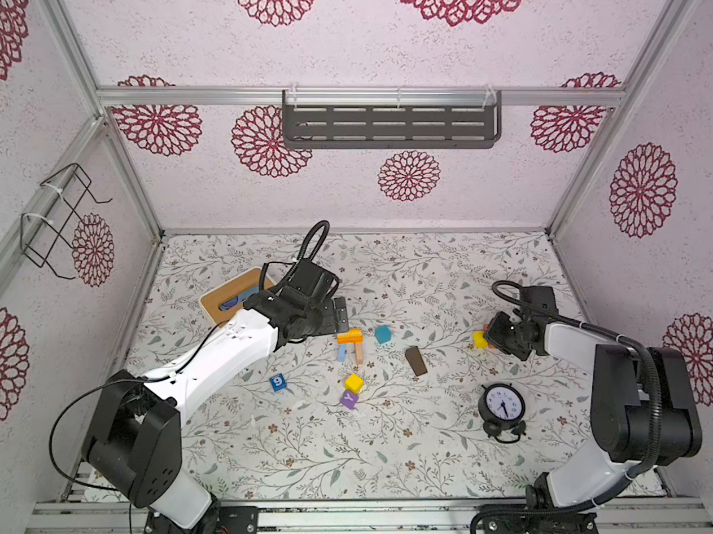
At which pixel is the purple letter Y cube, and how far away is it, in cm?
(348, 398), 90.3 cm
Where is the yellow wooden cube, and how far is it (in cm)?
(354, 384), 91.4 cm
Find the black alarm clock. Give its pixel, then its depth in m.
(501, 406), 0.875 m
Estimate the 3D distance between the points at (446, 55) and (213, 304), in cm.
76.8
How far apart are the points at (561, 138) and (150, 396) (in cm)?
108.8
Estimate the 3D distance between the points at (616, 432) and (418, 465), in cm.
43.3
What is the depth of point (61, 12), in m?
0.810
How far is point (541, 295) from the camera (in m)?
0.791
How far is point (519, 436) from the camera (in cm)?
86.0
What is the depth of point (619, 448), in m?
0.480
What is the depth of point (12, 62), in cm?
72.5
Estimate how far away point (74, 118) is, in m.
0.902
